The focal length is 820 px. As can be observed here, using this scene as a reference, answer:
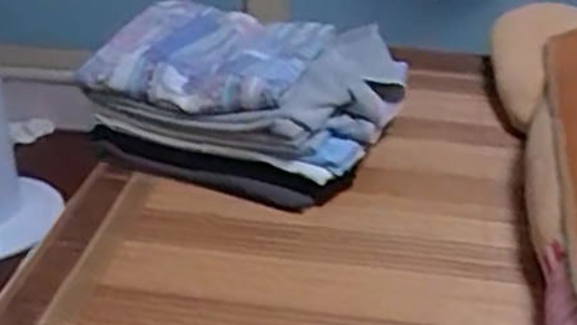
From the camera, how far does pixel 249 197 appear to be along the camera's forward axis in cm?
103.7

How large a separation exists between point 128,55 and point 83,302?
1.208 ft

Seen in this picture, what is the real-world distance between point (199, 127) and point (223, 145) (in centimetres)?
3.8

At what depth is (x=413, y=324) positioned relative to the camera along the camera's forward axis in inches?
33.30

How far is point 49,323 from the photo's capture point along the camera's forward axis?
0.829 m

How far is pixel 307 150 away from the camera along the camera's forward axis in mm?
1021

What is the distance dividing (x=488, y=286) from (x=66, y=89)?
5.479 feet

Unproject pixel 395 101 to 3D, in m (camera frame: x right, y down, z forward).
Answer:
(0.145, -0.083, 1.116)

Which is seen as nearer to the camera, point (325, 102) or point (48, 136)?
point (325, 102)

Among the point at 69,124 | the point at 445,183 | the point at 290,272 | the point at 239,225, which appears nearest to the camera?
the point at 290,272

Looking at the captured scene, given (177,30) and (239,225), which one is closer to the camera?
(239,225)

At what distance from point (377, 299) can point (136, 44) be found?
1.565 feet

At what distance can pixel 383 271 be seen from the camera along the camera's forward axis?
0.925 metres

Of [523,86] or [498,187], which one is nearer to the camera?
[498,187]

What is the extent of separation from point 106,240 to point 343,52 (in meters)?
0.419

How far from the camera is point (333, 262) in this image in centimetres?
94.2

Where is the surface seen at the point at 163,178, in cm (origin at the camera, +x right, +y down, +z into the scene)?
(-16.3, 2.0, 108.2)

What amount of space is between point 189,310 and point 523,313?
34.9 cm

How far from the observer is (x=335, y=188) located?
1.020 metres

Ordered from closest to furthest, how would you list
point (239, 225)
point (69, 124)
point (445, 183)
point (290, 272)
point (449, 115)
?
point (290, 272), point (239, 225), point (445, 183), point (449, 115), point (69, 124)

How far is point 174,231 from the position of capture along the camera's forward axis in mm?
996

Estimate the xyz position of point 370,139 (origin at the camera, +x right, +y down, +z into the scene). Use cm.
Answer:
(10.7, -3.0, 107.2)

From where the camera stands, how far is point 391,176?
1.108 metres
